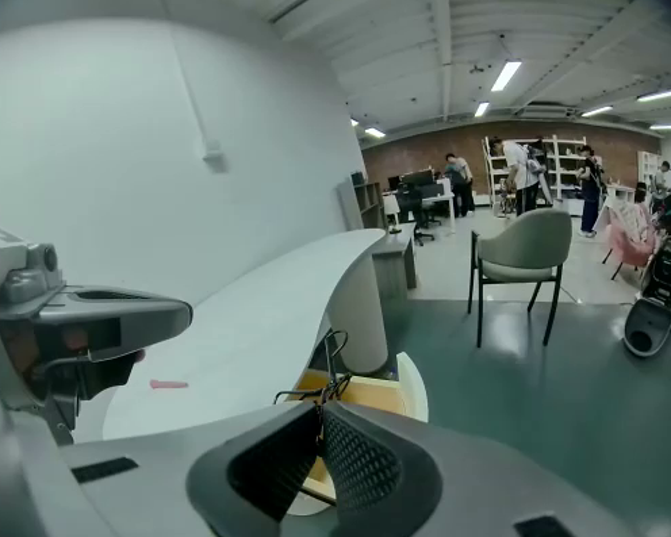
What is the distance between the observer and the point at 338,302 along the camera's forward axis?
920 millimetres

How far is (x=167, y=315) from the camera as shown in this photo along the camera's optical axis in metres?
0.118

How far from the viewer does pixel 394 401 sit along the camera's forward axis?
0.344m

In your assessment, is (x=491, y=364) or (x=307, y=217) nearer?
(x=491, y=364)

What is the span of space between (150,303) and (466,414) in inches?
43.95

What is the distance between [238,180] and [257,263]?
408 millimetres

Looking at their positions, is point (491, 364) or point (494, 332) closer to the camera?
point (491, 364)

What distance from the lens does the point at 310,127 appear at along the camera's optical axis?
4.714ft

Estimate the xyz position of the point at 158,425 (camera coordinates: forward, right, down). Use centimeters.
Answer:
(19.5, -27.7, 23.5)

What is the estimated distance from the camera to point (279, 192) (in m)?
1.127

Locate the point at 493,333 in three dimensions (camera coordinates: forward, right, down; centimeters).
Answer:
(108.7, 100.3, 37.3)

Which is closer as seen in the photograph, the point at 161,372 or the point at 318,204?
the point at 161,372

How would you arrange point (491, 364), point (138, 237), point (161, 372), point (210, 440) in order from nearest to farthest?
point (210, 440) → point (161, 372) → point (138, 237) → point (491, 364)

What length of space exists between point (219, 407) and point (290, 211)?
3.659 feet

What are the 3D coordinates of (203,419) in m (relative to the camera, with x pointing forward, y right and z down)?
(0.205, -0.184, 0.207)

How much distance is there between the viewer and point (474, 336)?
111.8 cm

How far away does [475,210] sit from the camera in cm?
513.6

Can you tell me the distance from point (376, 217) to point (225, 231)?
160.1 cm

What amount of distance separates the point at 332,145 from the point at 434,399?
1.978 metres

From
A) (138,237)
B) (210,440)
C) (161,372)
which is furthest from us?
(138,237)

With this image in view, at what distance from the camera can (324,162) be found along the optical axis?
1.566m

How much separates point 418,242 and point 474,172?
3.350 metres

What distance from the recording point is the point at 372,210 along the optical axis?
6.553 feet
